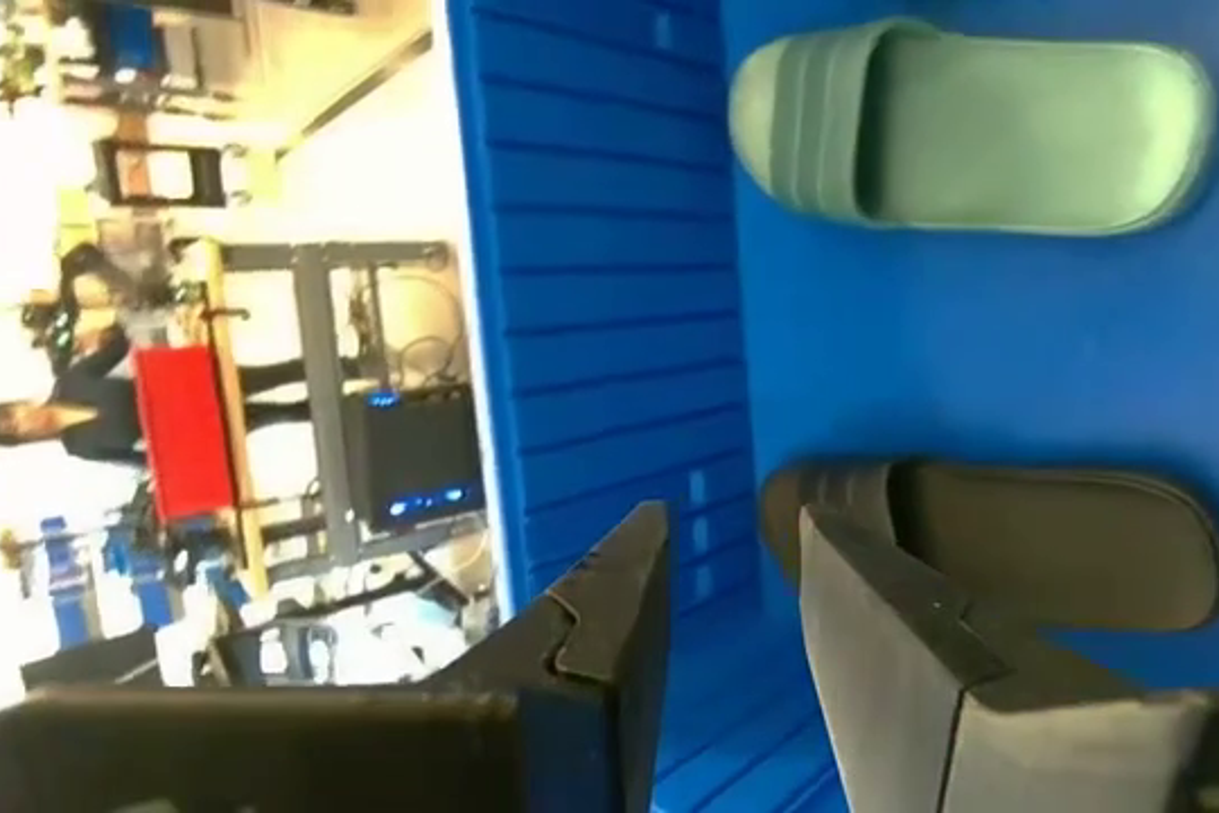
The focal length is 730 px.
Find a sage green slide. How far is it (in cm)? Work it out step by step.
Location: (913, 125)
Edge pixels: (729, 115), (1210, 136)
Size in pixels = √((1210 − 729)² + (136 − 115)²) = 481 px
Actual size ≈ 25.4 cm
Distance from the camera = focal length × actual size ÷ size in pixels = 730 × 25.4 ÷ 481 = 38.5 cm
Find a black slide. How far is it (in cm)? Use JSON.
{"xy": [1089, 545], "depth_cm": 34.8}
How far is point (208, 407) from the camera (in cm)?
243.1
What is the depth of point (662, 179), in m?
0.450
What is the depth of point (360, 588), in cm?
316.6
